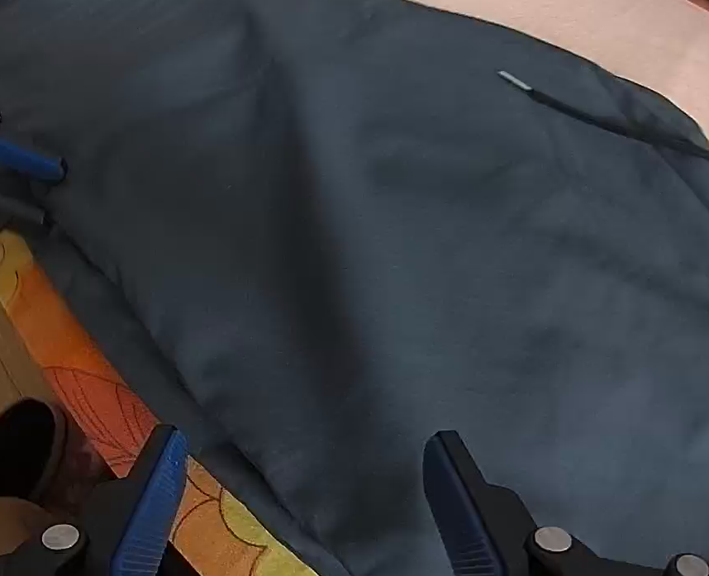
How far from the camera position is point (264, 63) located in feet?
0.80

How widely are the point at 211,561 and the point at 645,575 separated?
0.13 meters

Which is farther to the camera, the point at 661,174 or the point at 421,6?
the point at 421,6

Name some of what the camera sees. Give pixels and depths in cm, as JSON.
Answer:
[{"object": "pants", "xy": [421, 251], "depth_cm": 18.9}]

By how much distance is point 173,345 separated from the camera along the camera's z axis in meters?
0.17

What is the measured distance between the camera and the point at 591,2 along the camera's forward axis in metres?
0.32

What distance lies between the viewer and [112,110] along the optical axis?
236mm

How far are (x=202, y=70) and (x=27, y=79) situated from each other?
13.4 cm

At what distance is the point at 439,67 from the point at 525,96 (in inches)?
1.84

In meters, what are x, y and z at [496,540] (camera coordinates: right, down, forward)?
(0.025, 0.042, 0.077)

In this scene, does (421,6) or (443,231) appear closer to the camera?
(443,231)

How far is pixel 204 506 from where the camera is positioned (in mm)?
151

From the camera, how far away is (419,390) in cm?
16.0

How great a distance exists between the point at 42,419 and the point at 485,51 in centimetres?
57.3

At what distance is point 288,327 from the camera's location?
0.564ft

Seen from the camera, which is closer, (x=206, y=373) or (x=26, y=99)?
(x=206, y=373)

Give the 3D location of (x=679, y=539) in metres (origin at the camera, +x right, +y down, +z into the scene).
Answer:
(0.119, 0.086, 0.138)

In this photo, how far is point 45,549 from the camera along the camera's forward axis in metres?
0.06
